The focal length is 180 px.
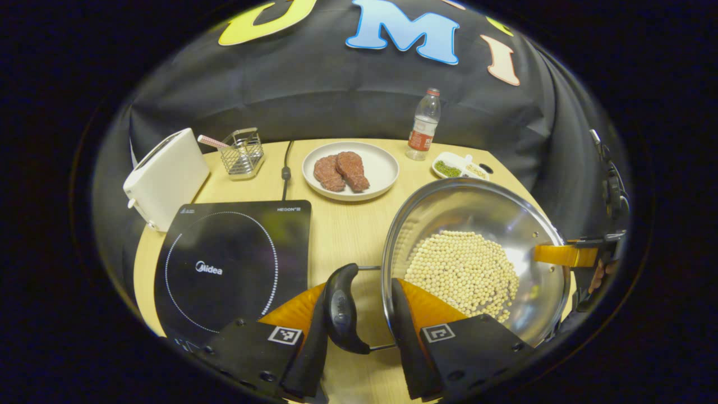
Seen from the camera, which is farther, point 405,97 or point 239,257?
point 405,97

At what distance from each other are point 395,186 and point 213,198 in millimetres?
419

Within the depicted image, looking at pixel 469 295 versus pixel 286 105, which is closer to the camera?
pixel 469 295

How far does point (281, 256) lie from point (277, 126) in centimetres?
45.6

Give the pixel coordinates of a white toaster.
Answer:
[166, 178]

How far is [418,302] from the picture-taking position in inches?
3.84

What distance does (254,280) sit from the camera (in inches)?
6.36

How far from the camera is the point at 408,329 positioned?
0.069 meters

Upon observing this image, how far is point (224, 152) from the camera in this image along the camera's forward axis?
0.305m

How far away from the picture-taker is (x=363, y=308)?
0.194 meters

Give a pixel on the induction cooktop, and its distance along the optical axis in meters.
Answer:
[230, 266], 0.167 meters

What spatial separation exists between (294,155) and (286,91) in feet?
0.709

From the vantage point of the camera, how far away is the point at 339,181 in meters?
0.348

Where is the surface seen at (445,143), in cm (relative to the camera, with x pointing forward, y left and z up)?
(57.7, -32.5, 25.8)

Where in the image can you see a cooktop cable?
(285, 168)

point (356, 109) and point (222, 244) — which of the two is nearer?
point (222, 244)

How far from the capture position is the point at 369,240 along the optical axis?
0.924 ft

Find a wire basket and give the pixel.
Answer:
(242, 154)

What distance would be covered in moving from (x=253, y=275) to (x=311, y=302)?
106 mm

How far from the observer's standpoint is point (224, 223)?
8.33 inches

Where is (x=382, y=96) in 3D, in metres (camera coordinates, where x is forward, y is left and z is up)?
(0.433, -0.072, 0.359)
